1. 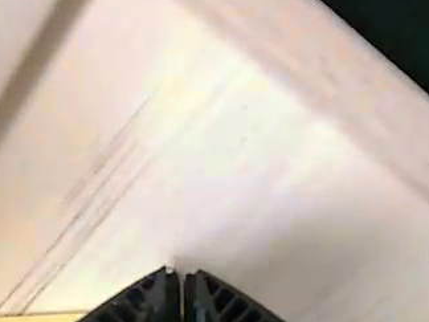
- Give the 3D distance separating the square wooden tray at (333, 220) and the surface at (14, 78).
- Approximately 6.6 centimeters
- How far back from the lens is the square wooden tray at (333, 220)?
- Approximately 12.1 centimeters
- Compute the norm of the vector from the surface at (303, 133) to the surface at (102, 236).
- Approximately 4.7 centimeters
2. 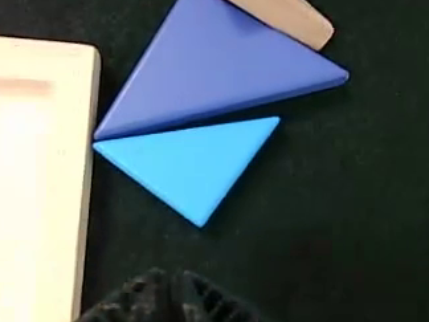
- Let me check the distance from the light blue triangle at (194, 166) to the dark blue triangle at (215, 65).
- Approximately 2.7 centimeters
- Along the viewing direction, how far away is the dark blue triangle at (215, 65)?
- Approximately 16.0 centimeters
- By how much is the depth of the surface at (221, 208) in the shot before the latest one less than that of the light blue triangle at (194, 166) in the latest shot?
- 3.5 centimeters
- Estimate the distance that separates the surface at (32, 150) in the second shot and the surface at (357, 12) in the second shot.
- Approximately 9.7 centimeters
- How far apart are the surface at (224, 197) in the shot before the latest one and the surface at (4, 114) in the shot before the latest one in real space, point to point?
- Approximately 4.4 centimeters
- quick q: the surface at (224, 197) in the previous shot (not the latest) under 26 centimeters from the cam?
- Yes
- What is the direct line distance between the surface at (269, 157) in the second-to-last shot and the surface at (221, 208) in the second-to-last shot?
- Approximately 1.5 centimeters
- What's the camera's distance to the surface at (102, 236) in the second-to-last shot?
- Approximately 12.5 centimeters
